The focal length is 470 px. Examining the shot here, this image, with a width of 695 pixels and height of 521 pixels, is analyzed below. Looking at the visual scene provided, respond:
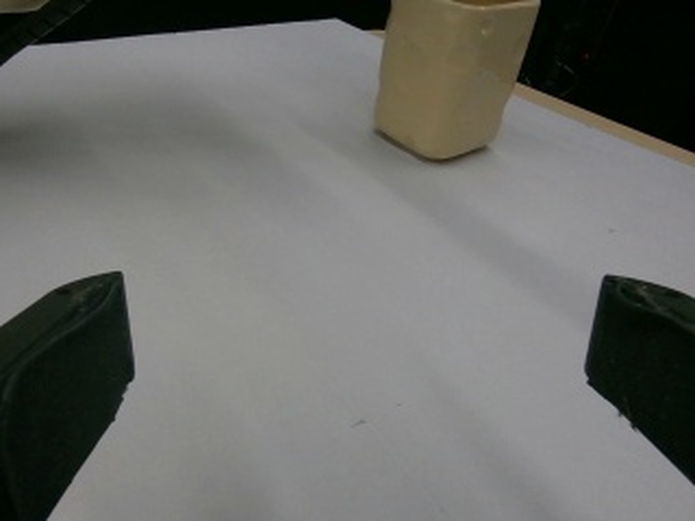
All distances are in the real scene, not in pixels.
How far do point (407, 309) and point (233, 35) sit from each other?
1.650 feet

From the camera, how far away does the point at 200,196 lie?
30.0cm

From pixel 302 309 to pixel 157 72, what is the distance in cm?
36.2

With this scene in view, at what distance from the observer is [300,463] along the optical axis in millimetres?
170

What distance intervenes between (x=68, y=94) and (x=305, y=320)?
0.343 metres

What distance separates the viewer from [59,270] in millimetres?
235

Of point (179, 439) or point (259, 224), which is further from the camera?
point (259, 224)

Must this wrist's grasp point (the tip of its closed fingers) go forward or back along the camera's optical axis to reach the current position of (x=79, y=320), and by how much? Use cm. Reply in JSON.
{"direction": "back", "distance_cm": 4.5}

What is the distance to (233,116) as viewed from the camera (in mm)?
402

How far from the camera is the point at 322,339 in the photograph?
0.712 feet

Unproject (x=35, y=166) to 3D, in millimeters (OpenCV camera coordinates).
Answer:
(-215, -65, 311)

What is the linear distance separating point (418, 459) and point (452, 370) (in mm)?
48

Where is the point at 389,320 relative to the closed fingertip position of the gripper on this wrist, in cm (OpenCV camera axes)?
(1.8, 2.3, 11.8)

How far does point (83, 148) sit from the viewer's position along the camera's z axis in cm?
33.5

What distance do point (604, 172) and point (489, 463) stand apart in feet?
0.946

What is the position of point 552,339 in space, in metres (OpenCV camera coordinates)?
(0.098, 0.038, 0.232)

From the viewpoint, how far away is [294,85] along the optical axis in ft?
1.543

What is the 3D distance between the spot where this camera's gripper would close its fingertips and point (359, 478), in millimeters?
91

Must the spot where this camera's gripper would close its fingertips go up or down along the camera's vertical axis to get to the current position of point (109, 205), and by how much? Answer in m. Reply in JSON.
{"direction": "up", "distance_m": 0.041}

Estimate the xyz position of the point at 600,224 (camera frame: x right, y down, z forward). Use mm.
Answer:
(165, -23, 318)

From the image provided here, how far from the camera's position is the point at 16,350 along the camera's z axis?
5.7cm

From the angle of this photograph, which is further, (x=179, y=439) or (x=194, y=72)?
(x=194, y=72)

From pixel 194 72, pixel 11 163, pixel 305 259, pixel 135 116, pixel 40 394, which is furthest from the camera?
pixel 194 72

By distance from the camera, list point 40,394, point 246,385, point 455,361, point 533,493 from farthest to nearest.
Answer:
1. point 455,361
2. point 246,385
3. point 533,493
4. point 40,394

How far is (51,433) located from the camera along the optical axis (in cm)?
6.1

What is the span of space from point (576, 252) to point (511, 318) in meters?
0.082

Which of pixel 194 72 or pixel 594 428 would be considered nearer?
pixel 594 428
